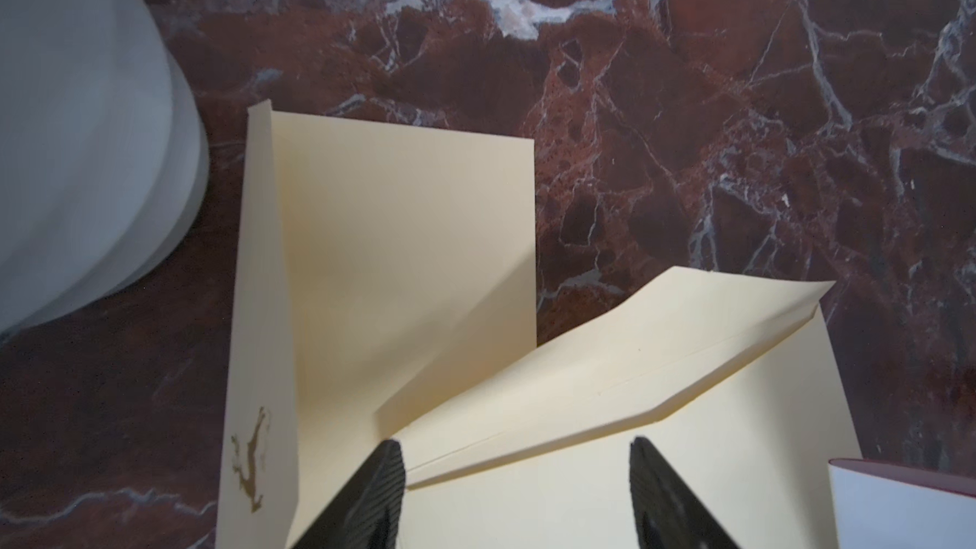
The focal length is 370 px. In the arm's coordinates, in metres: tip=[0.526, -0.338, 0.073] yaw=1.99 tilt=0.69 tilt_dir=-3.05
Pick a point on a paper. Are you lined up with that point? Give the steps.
Paper: at (935, 520)
Spot straight below the gripper: (484, 410)
Offset right in the image ≈ 0.149 m
Offset up in the image ≈ -0.031 m
Image right, in the arm's axes = (cos(yaw), sin(yaw)) = (cos(1.99), sin(1.99)) = (-0.407, 0.913)
Image up, in the arm's axes = (-sin(yaw), cos(yaw)) = (-0.913, -0.407)
Move = offset right × image right + offset up × image up = 0.149 × (-0.407, 0.913) + (-0.031) × (-0.913, -0.407) = (-0.032, 0.149) m
Target = tip + move = (0.526, -0.338) + (-0.032, 0.149) = (0.494, -0.189) m
Distance to move = √((-0.032)² + 0.149²) = 0.152 m
Lined up (within 0.02 m)? 0.152 ≥ 0.02, so no
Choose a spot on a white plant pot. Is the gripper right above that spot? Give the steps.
White plant pot: at (79, 120)
Spot straight below the gripper: (484, 410)
Offset right in the image ≈ -0.088 m
Offset up in the image ≈ 0.066 m
Image right, in the arm's axes = (cos(yaw), sin(yaw)) = (cos(1.99), sin(1.99)) = (-0.407, 0.913)
Image up, in the arm's axes = (-sin(yaw), cos(yaw)) = (-0.913, -0.407)
Move = offset right × image right + offset up × image up = -0.088 × (-0.407, 0.913) + 0.066 × (-0.913, -0.407) = (-0.024, -0.107) m
Target = tip + move = (0.526, -0.338) + (-0.024, -0.107) = (0.502, -0.445) m
Distance to move = √((-0.024)² + (-0.107)²) = 0.110 m
Lined up (within 0.02 m)? 0.110 ≥ 0.02, so no
